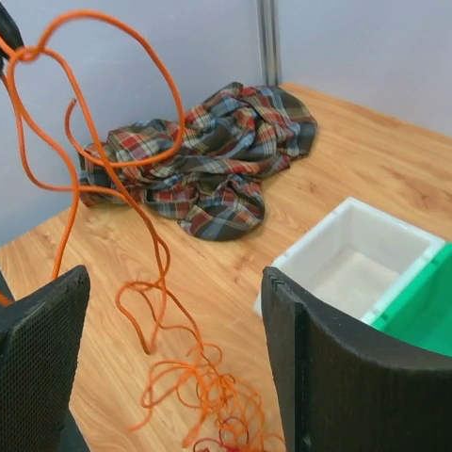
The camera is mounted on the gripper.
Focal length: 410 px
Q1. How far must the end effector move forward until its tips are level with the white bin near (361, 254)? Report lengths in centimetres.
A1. roughly 23.3cm

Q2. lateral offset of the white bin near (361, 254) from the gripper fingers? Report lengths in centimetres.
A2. right 22.8cm

